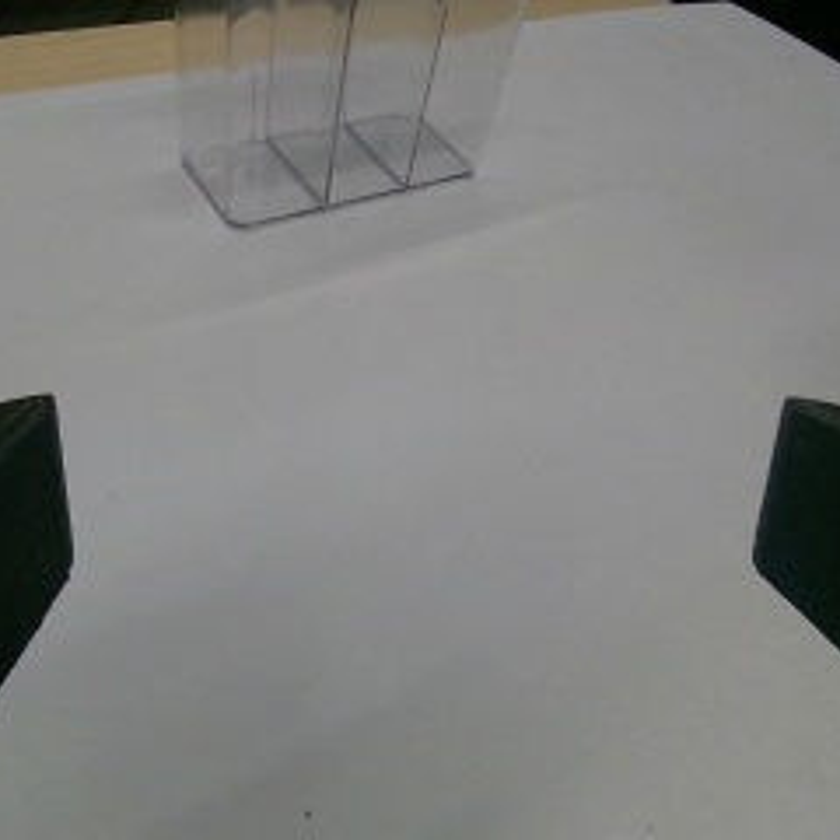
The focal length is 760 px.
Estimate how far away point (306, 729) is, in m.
0.190
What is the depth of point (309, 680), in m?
0.198
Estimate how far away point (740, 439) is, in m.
0.276
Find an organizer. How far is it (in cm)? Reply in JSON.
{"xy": [334, 89], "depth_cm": 28.3}
